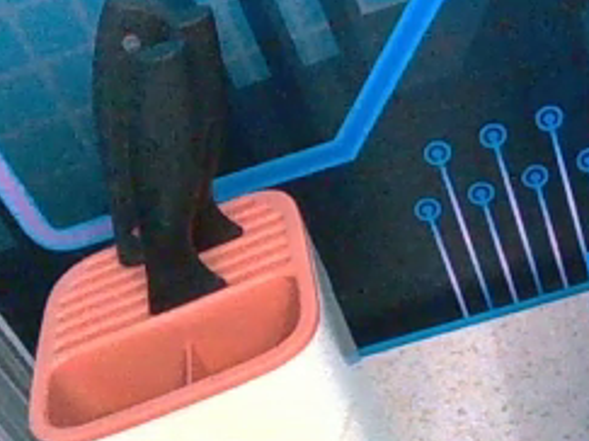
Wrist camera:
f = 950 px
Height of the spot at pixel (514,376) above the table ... 0.0 cm.
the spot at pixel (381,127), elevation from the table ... 15.6 cm.
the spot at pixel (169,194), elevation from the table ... 25.7 cm.
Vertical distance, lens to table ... 44.1 cm.
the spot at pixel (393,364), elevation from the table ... 0.0 cm.
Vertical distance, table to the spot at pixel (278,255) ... 20.3 cm.
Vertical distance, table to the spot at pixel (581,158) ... 8.9 cm.
